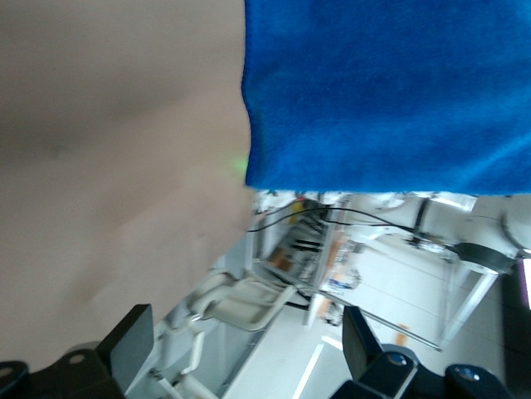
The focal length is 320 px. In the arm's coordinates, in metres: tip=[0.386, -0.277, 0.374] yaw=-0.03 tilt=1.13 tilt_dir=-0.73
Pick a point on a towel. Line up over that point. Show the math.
Towel: at (381, 91)
Where the gripper would land: left of the picture
Error right in the picture ≈ 0.124 m
Error up in the picture ≈ 0.082 m
Picture right, in the arm's axes = (cos(yaw), sin(yaw)) = (cos(-0.03), sin(-0.03)) = (1.000, -0.030)
Picture up, in the arm's axes = (-sin(yaw), cos(yaw)) = (0.030, 1.000)
Move = error right × picture right + error up × picture up = 0.124 × (1.000, -0.030) + 0.082 × (0.030, 1.000) = (0.126, 0.078) m
Target = tip + move = (0.386, -0.277) + (0.126, 0.078) = (0.512, -0.199) m
Length of the move = √(0.126² + 0.078²) = 0.148 m
Lined up before the move (within 0.02 m)? 0.148 ≥ 0.02, so no
